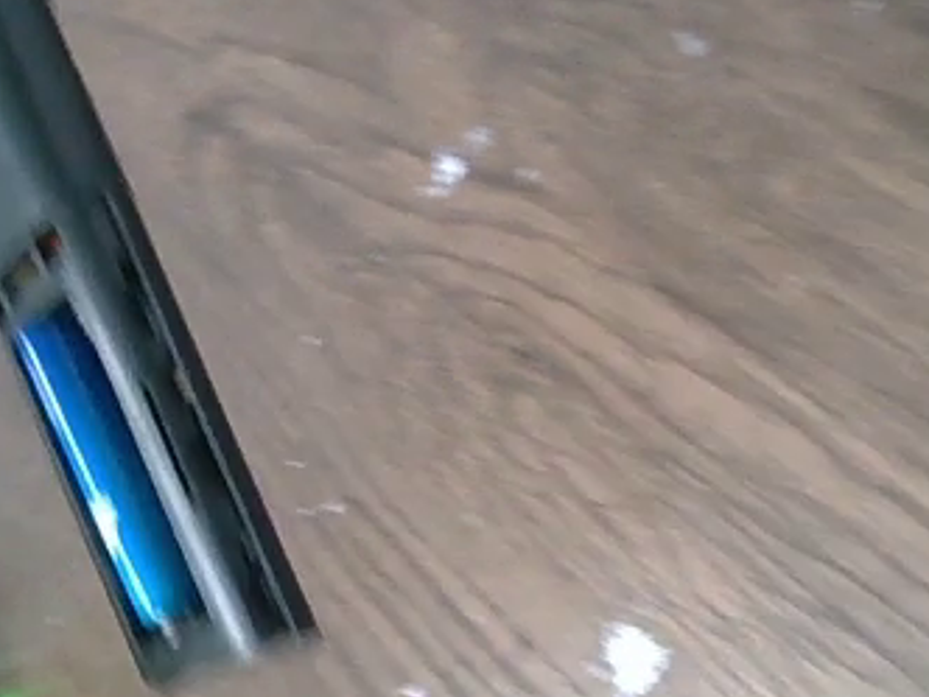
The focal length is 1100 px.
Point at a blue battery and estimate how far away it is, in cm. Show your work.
Position in the image: (60, 362)
Endpoints: (42, 319), (173, 626)
Size in pixels = √((173 - 42)² + (626 - 319)²) = 334 px
Real size ≈ 4.5 cm
Distance from the camera = focal length × real size / size in pixels = 1100 × 4.5 / 334 = 14.8 cm
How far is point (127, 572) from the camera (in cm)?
14.4
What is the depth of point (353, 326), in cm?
36.9
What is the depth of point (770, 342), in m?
0.270
